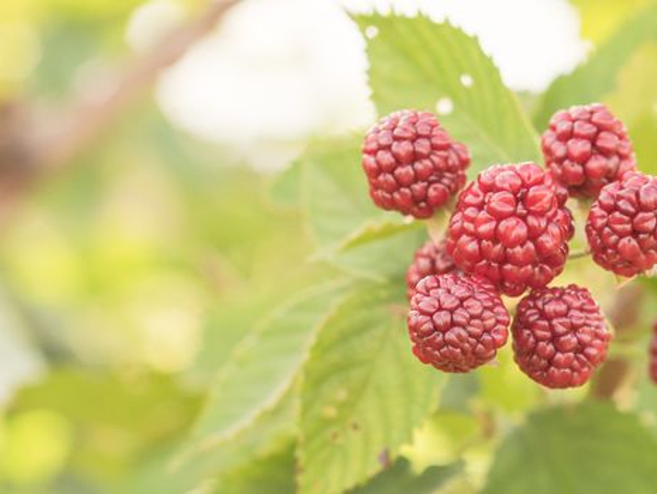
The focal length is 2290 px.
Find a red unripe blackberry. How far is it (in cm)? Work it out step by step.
Position in the image: (512, 229)
Edge pixels: (496, 288), (527, 164)
Size in the image = sqrt((527 - 496)^2 + (288 - 164)^2) = 128 px
Actual size ≈ 2.0 cm
Depth = focal length * actual size / size in the image = 2290 * 2.0 / 128 = 35.8 cm
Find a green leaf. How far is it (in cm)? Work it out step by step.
Position in the image: (446, 78)
Edge pixels: (354, 16), (540, 157)
Size in the image = sqrt((540 - 354)^2 + (157 - 16)^2) = 233 px
Actual size ≈ 4.0 cm
Depth = focal length * actual size / size in the image = 2290 * 4.0 / 233 = 39.3 cm
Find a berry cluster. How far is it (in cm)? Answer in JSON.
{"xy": [529, 246], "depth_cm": 35.0}
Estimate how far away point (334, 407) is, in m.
0.39
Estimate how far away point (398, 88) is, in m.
0.40
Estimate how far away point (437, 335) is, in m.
0.34
